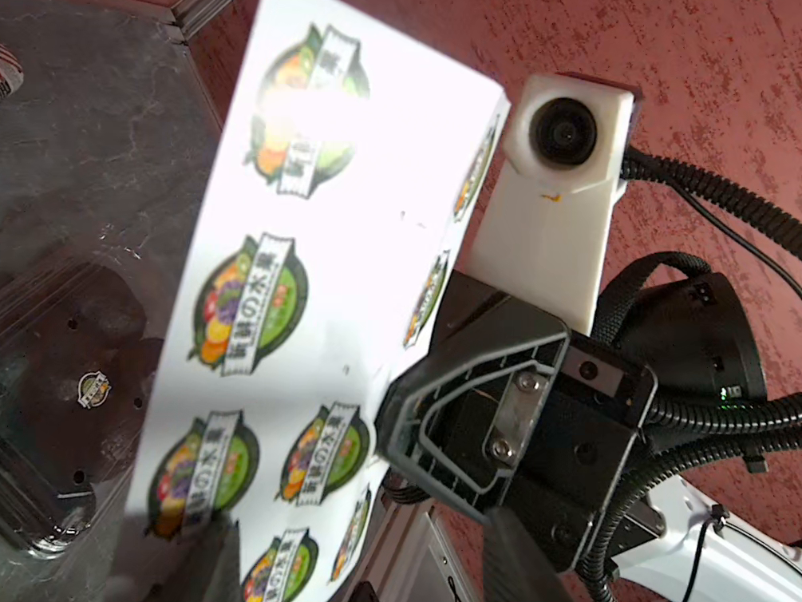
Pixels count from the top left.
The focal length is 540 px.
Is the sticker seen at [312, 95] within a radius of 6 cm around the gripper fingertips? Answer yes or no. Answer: no
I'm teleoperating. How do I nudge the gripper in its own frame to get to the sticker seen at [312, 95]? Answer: left: 0.8 cm; up: 6.7 cm; forward: 2.5 cm
